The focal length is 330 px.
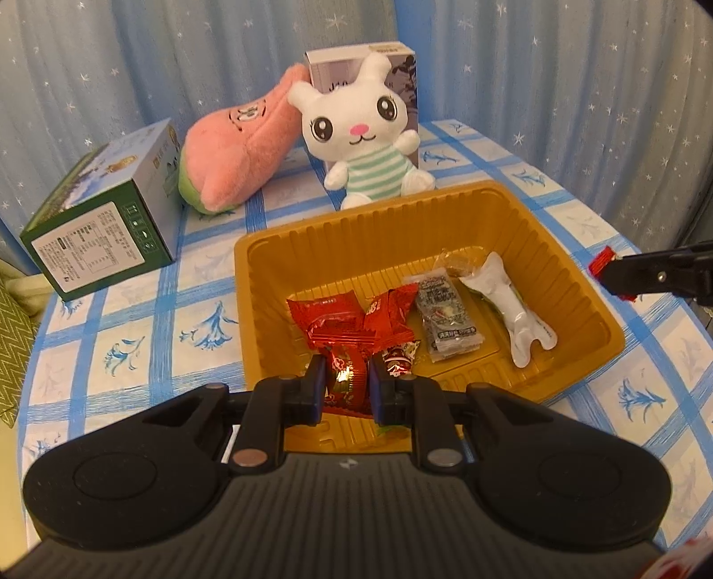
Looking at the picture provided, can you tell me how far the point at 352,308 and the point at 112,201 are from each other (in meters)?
0.29

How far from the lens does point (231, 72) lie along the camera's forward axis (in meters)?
0.53

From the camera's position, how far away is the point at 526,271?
0.930ft

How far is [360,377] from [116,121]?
734mm

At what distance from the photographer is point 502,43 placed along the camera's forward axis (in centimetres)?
47.3

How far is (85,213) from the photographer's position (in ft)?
0.96

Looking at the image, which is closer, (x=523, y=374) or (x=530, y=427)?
(x=530, y=427)

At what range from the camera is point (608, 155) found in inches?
26.42

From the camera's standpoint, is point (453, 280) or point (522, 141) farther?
point (522, 141)

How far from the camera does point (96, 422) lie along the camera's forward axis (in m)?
0.24

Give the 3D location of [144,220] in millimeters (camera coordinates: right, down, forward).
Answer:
(-236, -71, 330)

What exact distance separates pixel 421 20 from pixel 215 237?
54.7 cm

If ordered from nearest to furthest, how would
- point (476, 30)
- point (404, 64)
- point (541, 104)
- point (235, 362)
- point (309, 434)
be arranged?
point (309, 434) < point (235, 362) < point (404, 64) < point (476, 30) < point (541, 104)

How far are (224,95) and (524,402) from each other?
690 mm

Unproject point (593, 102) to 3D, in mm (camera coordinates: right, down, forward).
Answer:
(613, -450, 568)

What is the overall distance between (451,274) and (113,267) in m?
0.40

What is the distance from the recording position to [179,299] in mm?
339

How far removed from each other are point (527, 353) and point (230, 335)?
26.7cm

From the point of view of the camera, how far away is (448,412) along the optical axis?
0.08 m

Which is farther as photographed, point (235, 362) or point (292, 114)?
point (292, 114)

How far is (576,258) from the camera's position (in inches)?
12.72

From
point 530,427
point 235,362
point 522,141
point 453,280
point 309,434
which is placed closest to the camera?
point 530,427

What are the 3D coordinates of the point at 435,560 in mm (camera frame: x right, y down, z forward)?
(13, 41, 35)
